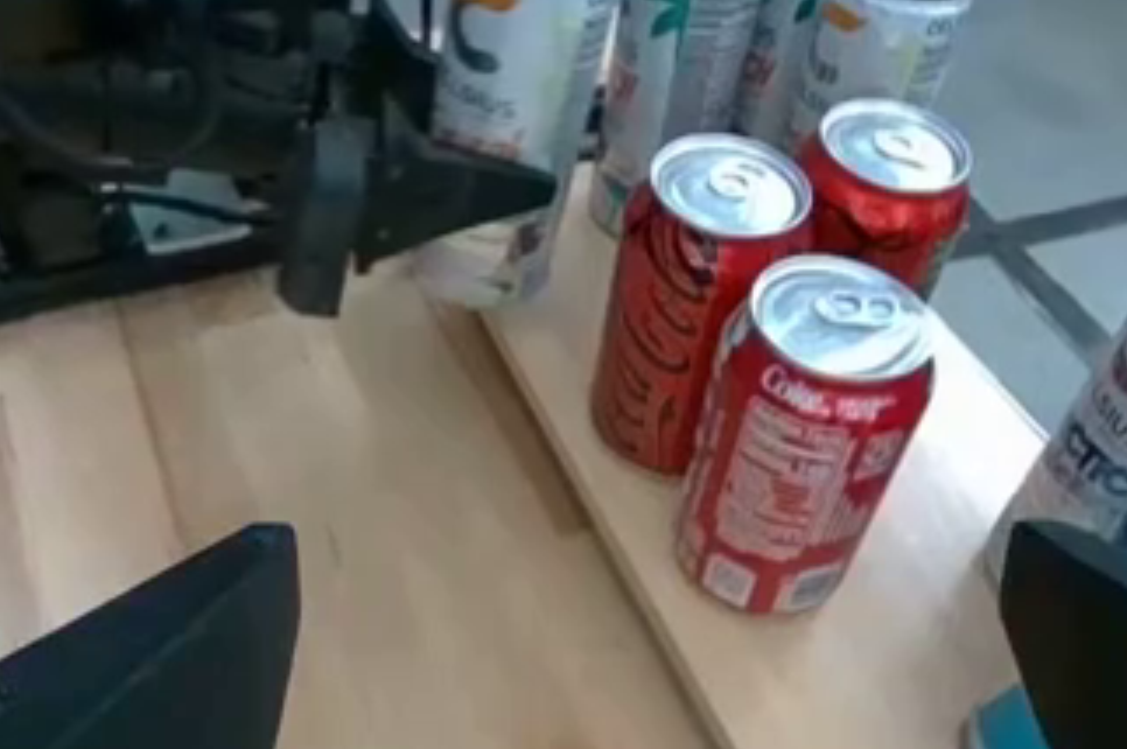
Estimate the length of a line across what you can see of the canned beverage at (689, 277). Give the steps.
Actual size ≈ 12.7 cm
Edges: (603, 438), (761, 145)
Size in pixels = sqrt((761 - 603)^2 + (438 - 145)^2) = 333 px
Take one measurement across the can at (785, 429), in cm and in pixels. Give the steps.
Actual size ≈ 6.0 cm
Edges: (712, 395), (889, 479)
Size in pixels = sqrt((889 - 712)^2 + (479 - 395)^2) = 196 px
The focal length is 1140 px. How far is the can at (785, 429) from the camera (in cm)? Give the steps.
Distance from the camera = focal length * actual size / size in pixels = 1140 * 6.0 / 196 = 34.9 cm
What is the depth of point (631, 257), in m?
0.391
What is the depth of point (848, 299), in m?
0.340
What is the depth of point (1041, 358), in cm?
182.3
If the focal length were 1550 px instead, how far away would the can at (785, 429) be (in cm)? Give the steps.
Distance from the camera = focal length * actual size / size in pixels = 1550 * 6.0 / 196 = 47.4 cm
